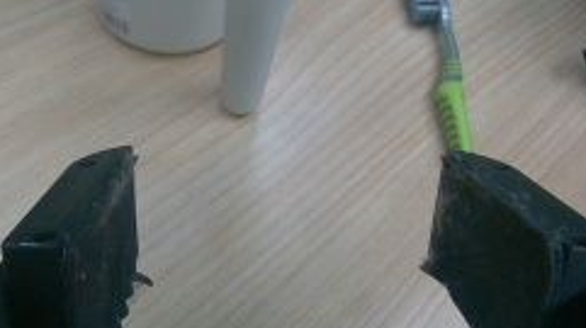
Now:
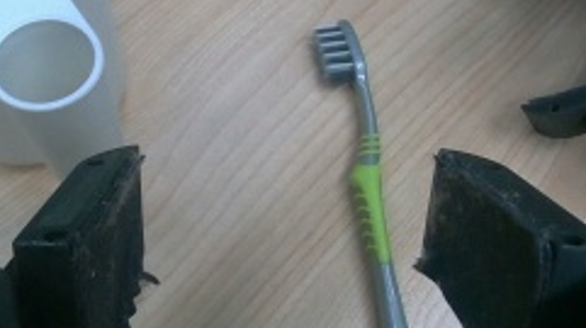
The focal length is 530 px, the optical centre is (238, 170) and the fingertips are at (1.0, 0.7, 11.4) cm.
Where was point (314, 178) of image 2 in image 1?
[404, 93]
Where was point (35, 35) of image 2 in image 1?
out of view
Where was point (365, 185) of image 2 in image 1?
[451, 96]
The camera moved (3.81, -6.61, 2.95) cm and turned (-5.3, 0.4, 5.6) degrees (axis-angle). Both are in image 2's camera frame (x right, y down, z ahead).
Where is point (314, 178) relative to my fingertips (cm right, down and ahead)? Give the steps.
Match in image 1: (404, 93)
Lens distortion: small
Without the rotation = (404, 93) rotated by (5.3, -0.4, -5.6) degrees = (392, 26)
Disparity in y = 26 - 178 = -152 px
Pixels from centre = 26 - 170 = -144 px
Depth = (focal length * move down - pixels from centre * move ahead) / disparity = (530 * (-6.61) - (-144) * 2.95) / (-152) = (-3503.3 - (-424.8)) / (-152) = -3078.5 / (-152) = 20.3 cm
Right of the camera = (x - centre x) * depth / focal length = (314 - 238) * 20.3 / 530 = 2.9 cm
Down from the camera = (y - centre y) * depth / focal length = (178 - 170) * 20.3 / 530 = 0.3 cm
Offset = (right, down, depth) - fingertips = (2.9, 0.3, 20.3) - (1.0, 0.7, 11.4) = (1.9, -0.4, 8.9) cm
Between the fingers? no
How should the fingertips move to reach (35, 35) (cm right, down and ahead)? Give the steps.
Match in image 1: out of view, so can't triangulate
Depth: about 10.7 cm
Right of the camera = (x - centre x) * depth / focal length = (35 - 238) * 10.7 / 530 = -4.1 cm
Down from the camera = (y - centre y) * depth / focal length = (35 - 170) * 10.7 / 530 = -2.7 cm
Offset = (right, down, depth) - fingertips = (-4.1, -2.7, 10.7) - (1.0, 0.7, 11.4) = (-5.1, -3.4, -0.7) cm
Between the fingers? no
